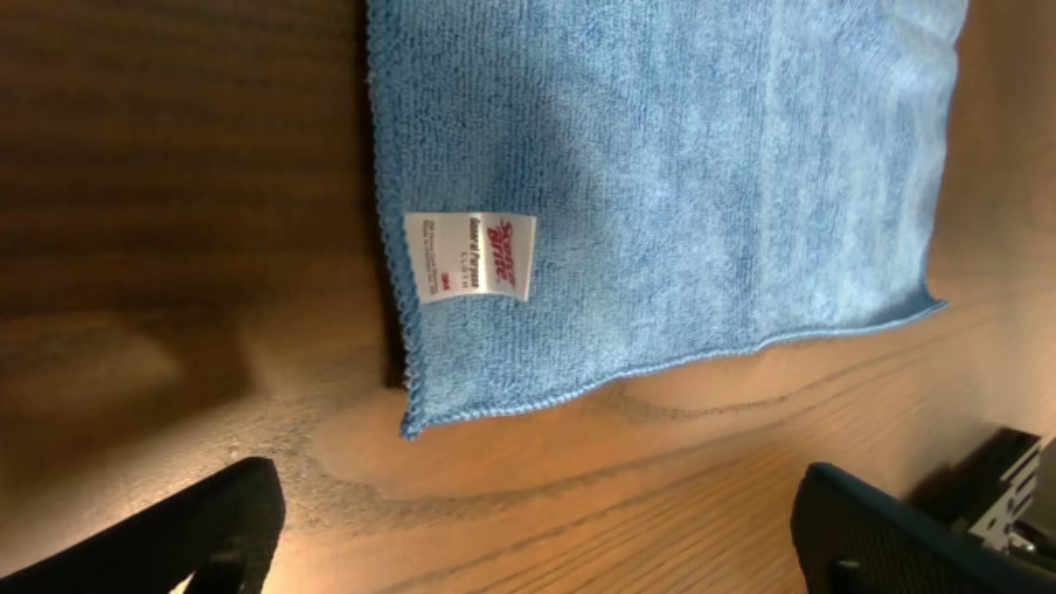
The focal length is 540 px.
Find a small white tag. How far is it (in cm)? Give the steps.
Pixel: (471, 246)
Edges: (411, 258), (532, 258)
Size in pixels = 532 - 411 = 121 px
Actual size ≈ 2.8 cm
Depth = focal length * actual size / size in pixels = 540 * 2.8 / 121 = 12.5 cm
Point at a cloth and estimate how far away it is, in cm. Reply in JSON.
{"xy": [710, 132], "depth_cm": 17.7}
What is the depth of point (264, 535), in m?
0.09
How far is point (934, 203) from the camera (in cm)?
28.7
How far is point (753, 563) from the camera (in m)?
0.24
